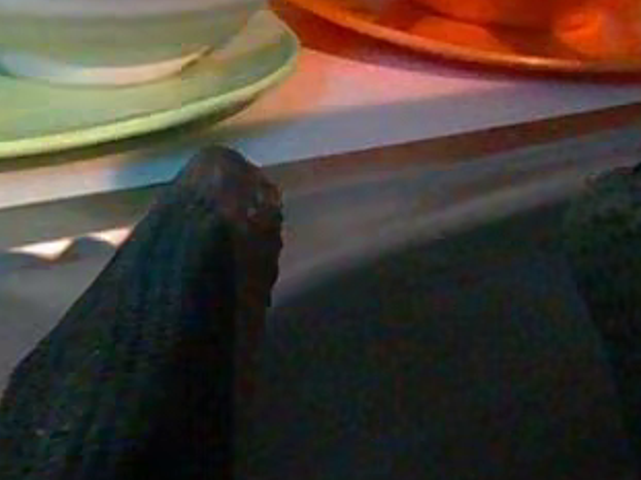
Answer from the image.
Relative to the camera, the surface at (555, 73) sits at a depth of 30.4 centimetres.
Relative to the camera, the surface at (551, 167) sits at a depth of 24.8 centimetres.
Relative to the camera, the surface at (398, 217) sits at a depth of 21.9 centimetres.
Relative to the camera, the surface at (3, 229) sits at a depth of 19.2 centimetres.
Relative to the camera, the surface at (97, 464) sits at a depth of 6.2 centimetres.
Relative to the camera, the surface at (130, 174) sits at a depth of 21.2 centimetres.
